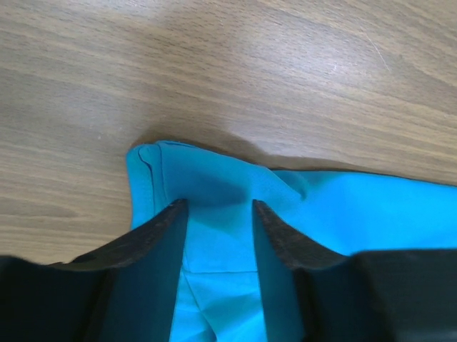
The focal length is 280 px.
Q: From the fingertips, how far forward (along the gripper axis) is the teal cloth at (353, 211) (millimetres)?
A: Around 26 mm forward.
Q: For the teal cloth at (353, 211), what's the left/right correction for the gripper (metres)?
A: Just about 0.096 m right.
